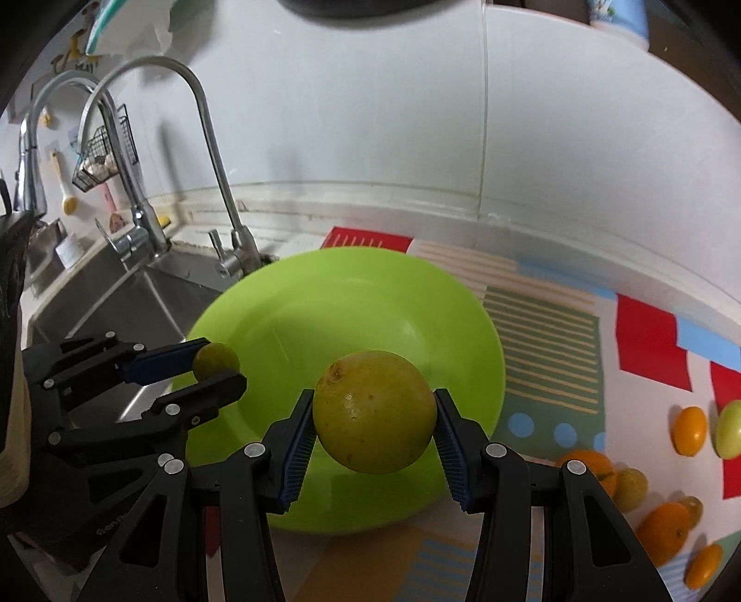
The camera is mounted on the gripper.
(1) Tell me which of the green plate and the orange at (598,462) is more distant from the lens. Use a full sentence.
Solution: Comparing how far the green plate and the orange at (598,462) are from the camera, the farther is the green plate.
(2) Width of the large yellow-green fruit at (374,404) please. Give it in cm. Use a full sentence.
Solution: To grasp the large yellow-green fruit at (374,404), the gripper must open about 4.4 cm.
